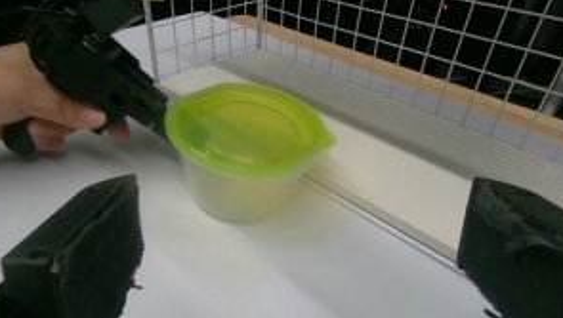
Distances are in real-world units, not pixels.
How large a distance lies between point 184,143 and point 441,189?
0.19 meters

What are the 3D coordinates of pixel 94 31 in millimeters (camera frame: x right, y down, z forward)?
(-127, -87, 279)

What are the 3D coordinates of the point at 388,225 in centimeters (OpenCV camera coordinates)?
(7.4, 4.7, 29.2)

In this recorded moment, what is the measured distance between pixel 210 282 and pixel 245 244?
0.04 meters

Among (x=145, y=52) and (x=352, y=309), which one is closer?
(x=352, y=309)

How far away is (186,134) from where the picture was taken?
289mm

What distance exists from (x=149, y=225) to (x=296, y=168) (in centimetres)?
11.0

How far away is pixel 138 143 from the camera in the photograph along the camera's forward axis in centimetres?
36.6

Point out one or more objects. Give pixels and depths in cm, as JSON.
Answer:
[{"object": "container", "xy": [245, 147], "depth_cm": 29.7}, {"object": "white base board", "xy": [418, 176], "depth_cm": 32.5}]

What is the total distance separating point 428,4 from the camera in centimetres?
48.3

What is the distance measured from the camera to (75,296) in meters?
0.07

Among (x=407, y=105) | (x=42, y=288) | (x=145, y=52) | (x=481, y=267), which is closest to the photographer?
(x=42, y=288)

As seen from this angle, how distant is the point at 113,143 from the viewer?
0.36 m

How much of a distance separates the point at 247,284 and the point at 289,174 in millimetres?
72

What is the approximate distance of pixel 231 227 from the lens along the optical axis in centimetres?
28.6

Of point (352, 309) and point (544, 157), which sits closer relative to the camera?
point (352, 309)

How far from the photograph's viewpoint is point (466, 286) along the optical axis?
257mm

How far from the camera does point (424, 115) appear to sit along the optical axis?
40.9cm
